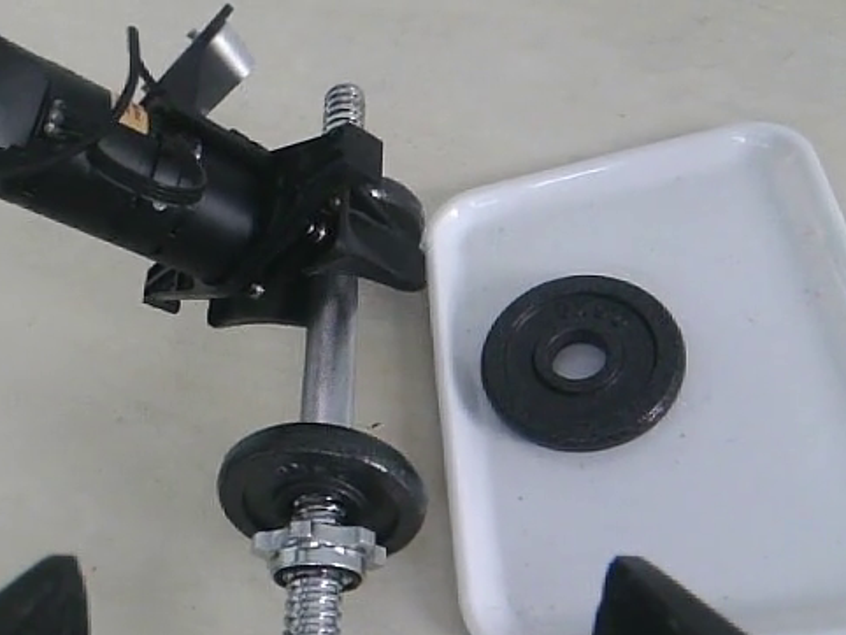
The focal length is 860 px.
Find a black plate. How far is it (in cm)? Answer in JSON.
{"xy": [581, 365], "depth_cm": 41.8}
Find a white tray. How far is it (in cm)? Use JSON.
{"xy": [824, 579], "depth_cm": 34.4}
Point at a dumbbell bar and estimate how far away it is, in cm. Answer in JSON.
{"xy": [330, 362], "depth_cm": 34.0}
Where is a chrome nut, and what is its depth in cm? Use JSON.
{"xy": [316, 548], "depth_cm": 28.5}
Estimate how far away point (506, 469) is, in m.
0.408
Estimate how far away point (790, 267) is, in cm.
41.2
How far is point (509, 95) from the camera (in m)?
0.523
